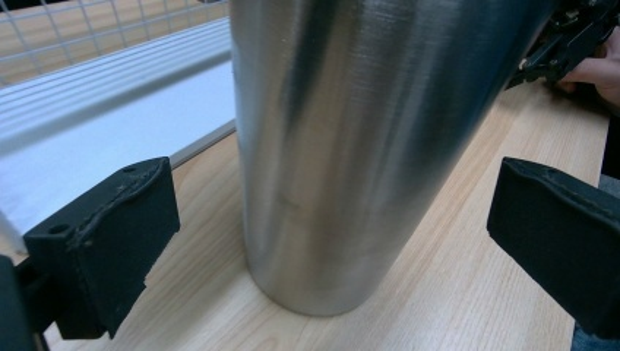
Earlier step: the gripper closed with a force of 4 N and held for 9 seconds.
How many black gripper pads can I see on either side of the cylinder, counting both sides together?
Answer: There are two, one on the left and one on the right.
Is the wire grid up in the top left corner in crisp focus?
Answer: No, it looks a bit soft and blurry.
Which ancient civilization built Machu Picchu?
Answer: The Inca
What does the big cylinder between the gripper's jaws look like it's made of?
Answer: It looks like brushed metal, probably stainless steel.
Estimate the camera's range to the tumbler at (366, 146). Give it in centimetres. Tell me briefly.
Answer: Close to 9.1 centimetres.
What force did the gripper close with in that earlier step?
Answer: It closed with a force of 4 N.
